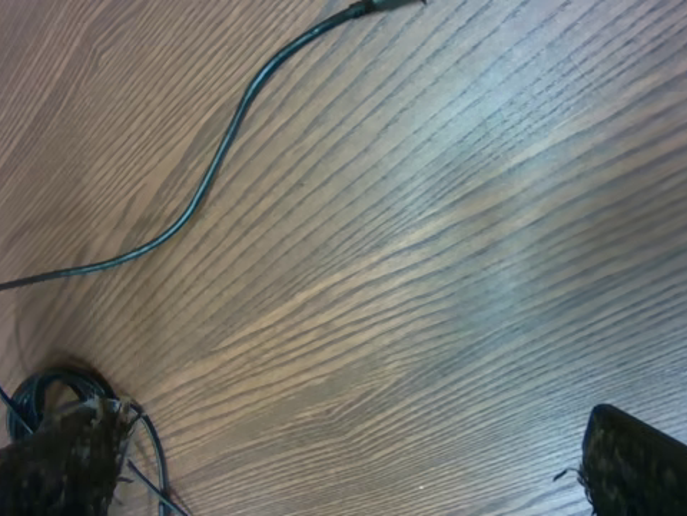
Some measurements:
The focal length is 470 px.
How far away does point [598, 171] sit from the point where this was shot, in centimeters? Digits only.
20.5
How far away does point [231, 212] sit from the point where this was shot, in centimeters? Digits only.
29.5
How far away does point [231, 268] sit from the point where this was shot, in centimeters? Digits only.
30.6
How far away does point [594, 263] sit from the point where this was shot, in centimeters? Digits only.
21.5
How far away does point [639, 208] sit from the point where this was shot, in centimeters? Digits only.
20.2
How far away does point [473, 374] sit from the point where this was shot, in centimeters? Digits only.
25.4
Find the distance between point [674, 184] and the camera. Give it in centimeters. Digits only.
19.4
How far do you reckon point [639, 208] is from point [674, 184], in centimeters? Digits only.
1.7
